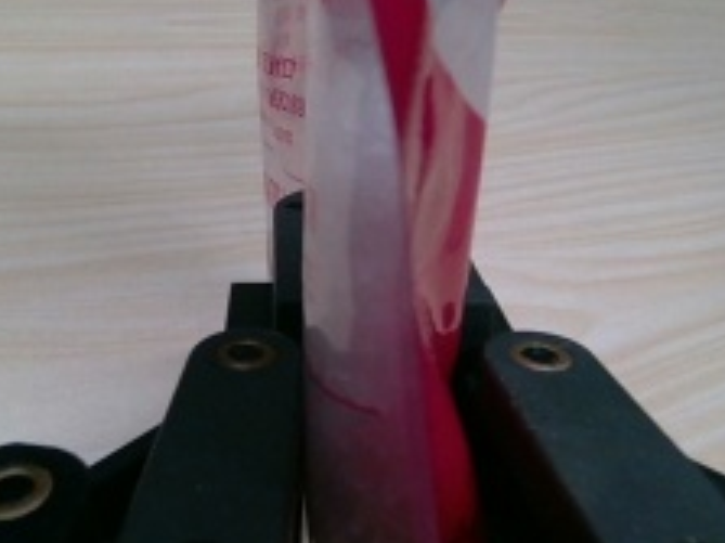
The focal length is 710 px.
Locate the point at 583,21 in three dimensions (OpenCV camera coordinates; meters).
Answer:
(0.124, -0.142, 0.405)

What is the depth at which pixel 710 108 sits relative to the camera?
0.371m

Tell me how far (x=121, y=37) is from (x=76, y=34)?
0.018 metres

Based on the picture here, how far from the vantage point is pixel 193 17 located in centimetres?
30.0

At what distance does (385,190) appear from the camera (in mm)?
63

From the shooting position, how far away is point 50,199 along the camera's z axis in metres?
0.208

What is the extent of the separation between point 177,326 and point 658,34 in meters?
0.355

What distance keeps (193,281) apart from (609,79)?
0.257 meters

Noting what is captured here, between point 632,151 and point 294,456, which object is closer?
point 294,456

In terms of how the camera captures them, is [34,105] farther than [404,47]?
Yes

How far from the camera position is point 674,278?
26.7 cm

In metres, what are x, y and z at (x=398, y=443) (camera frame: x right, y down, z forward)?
(0.003, 0.017, 0.071)

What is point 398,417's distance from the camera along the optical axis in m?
0.070

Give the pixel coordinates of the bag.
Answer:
(398, 138)

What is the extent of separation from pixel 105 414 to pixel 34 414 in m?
0.016

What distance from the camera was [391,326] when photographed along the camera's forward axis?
0.067m

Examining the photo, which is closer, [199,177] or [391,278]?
[391,278]

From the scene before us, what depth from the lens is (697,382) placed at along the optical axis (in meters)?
0.233
